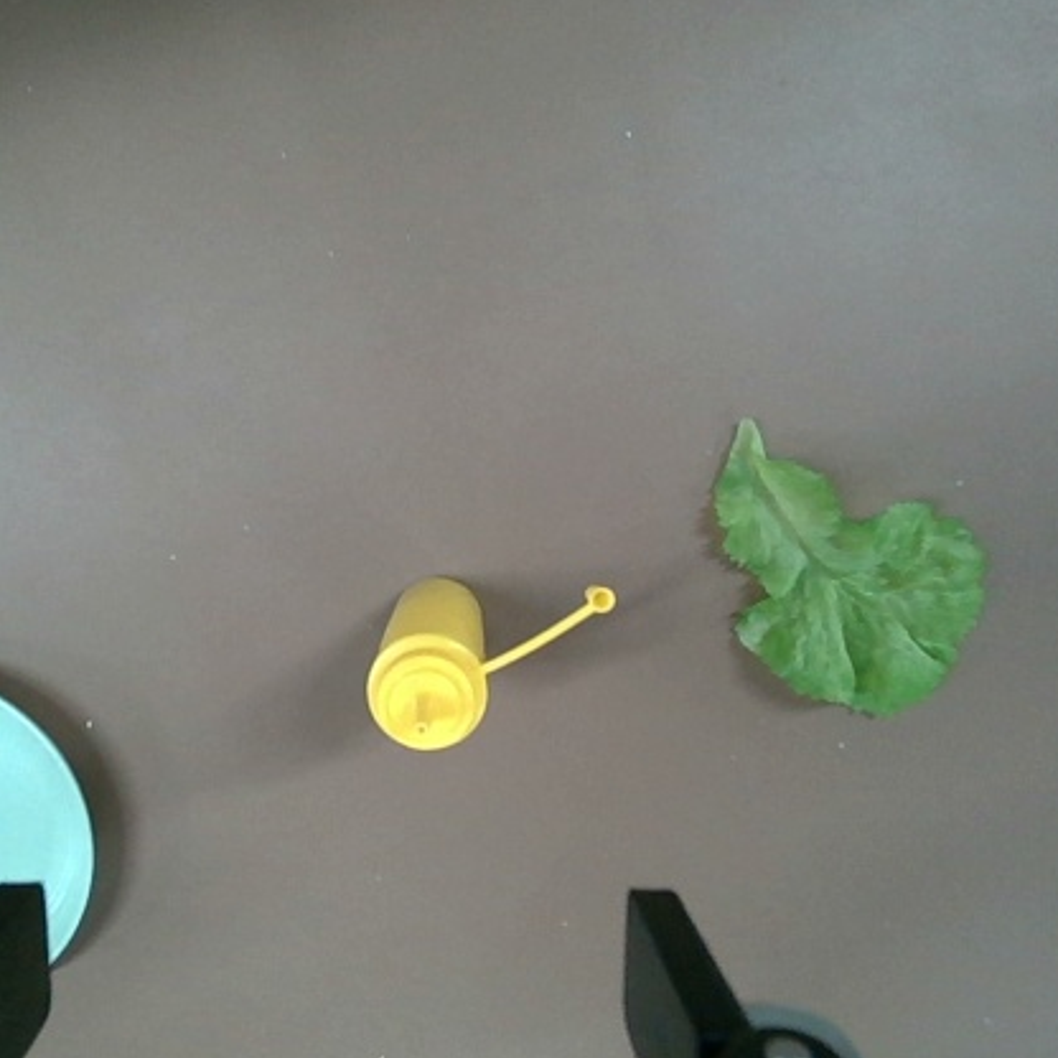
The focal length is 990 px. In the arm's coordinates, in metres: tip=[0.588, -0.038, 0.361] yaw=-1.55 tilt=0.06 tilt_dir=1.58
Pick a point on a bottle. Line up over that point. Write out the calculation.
Bottle: at (431, 659)
Going straight down, the gripper lands at: (412, 632)
Offset right in the picture ≈ 0.008 m
Offset up in the picture ≈ -0.006 m
Picture right, in the arm's axes = (cos(yaw), sin(yaw)) = (cos(-1.55), sin(-1.55)) = (0.021, -1.000)
Picture up, in the arm's axes = (-sin(yaw), cos(yaw)) = (1.000, 0.021)
Move = offset right × picture right + offset up × picture up = 0.008 × (0.021, -1.000) + (-0.006) × (1.000, 0.021) = (-0.006, -0.008) m
Target = tip + move = (0.588, -0.038) + (-0.006, -0.008) = (0.582, -0.046) m
Length of the move = √((-0.006)² + (-0.008)²) = 0.010 m
Lined up to begin with (within 0.02 m)? 0.010 < 0.02, so yes
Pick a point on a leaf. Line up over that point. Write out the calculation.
Leaf: at (853, 588)
Going straight down, the gripper lands at: (412, 632)
Offset right in the picture ≈ 0.221 m
Offset up in the picture ≈ -0.002 m
Picture right, in the arm's axes = (cos(yaw), sin(yaw)) = (cos(-1.55), sin(-1.55)) = (0.021, -1.000)
Picture up, in the arm's axes = (-sin(yaw), cos(yaw)) = (1.000, 0.021)
Move = offset right × picture right + offset up × picture up = 0.221 × (0.021, -1.000) + (-0.002) × (1.000, 0.021) = (0.003, -0.221) m
Target = tip + move = (0.588, -0.038) + (0.003, -0.221) = (0.591, -0.259) m
Length of the move = √(0.003² + (-0.221)²) = 0.221 m
Lined up to begin with (within 0.02 m)? 0.221 ≥ 0.02, so no
